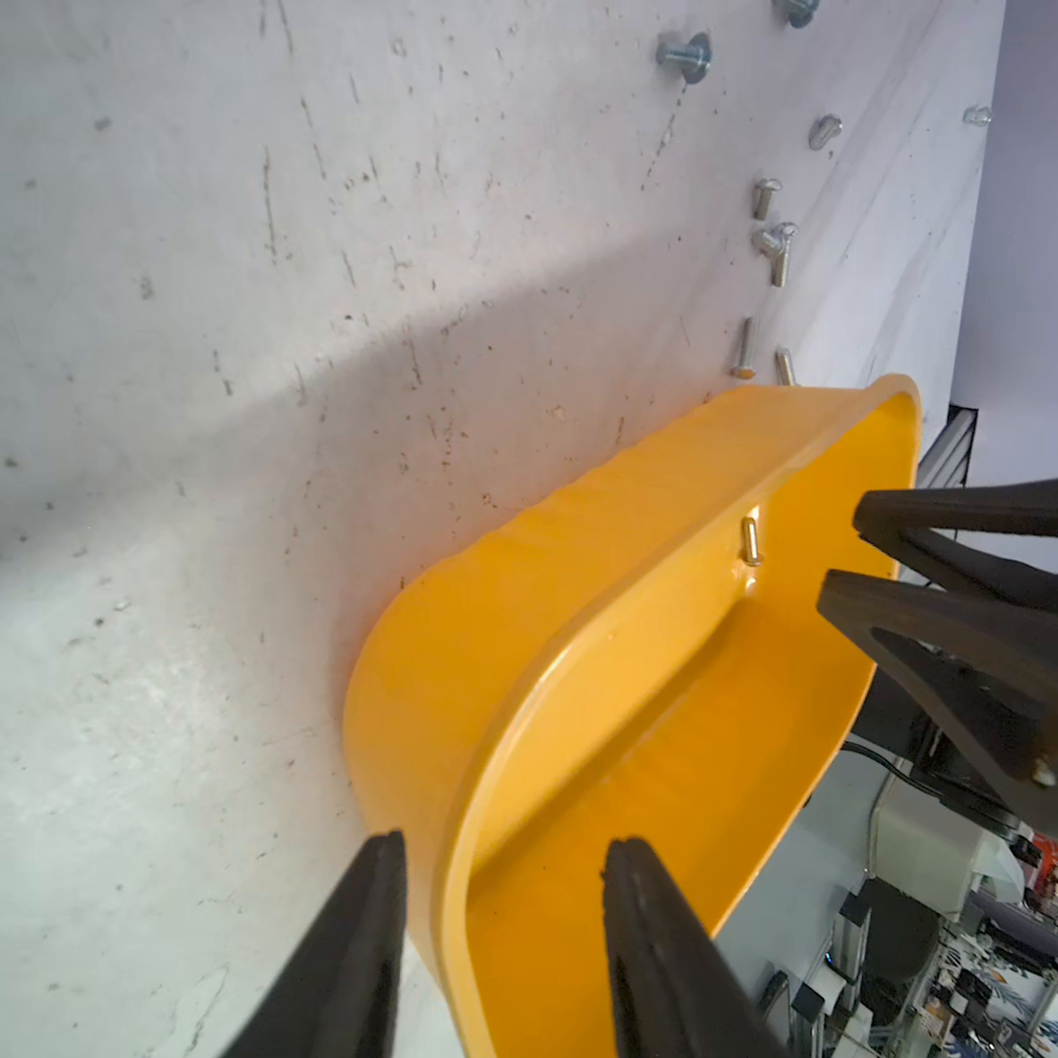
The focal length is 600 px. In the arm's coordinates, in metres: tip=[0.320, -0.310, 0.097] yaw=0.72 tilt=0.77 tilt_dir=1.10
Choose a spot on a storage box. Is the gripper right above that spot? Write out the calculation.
Storage box: pixel (508, 606)
Going straight down, the gripper lands at: (459, 824)
Gap right in the image ≈ 0.032 m
Gap up in the image ≈ 0.025 m
Image right, in the arm's axes = (cos(yaw), sin(yaw)) = (cos(0.72), sin(0.72)) = (0.752, 0.659)
Image up, in the arm's axes = (-sin(yaw), cos(yaw)) = (-0.659, 0.752)
Move = gap right × image right + gap up × image up = 0.032 × (0.752, 0.659) + 0.025 × (-0.659, 0.752) = (0.008, 0.040) m
New position = tip + move = (0.320, -0.310) + (0.008, 0.040) = (0.328, -0.270) m
Distance to move = √(0.008² + 0.040²) = 0.041 m
Lined up (within 0.02 m)? 0.041 ≥ 0.02, so no
